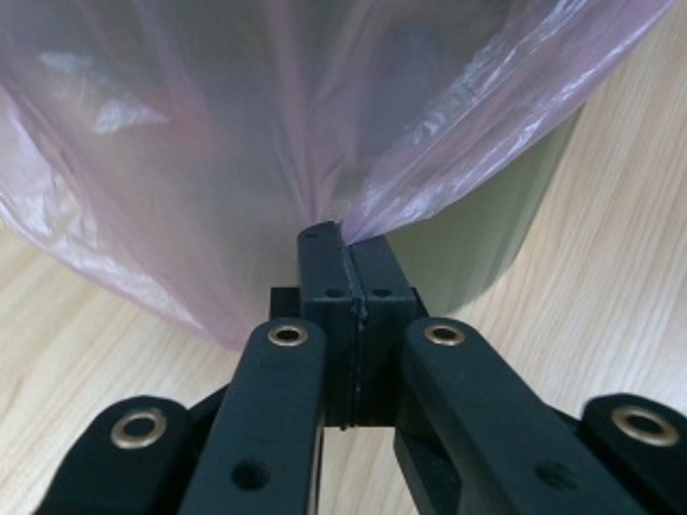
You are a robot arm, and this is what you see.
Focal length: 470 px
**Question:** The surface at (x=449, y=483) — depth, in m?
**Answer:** Approximately 0.07 m

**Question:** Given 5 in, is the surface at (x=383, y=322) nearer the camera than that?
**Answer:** Yes

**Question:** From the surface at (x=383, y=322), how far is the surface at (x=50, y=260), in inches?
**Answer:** Approximately 9 in

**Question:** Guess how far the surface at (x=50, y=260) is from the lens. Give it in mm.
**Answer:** Approximately 239 mm

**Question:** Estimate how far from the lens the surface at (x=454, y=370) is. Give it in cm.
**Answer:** Approximately 7 cm

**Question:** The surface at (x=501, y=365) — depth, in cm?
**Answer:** Approximately 7 cm

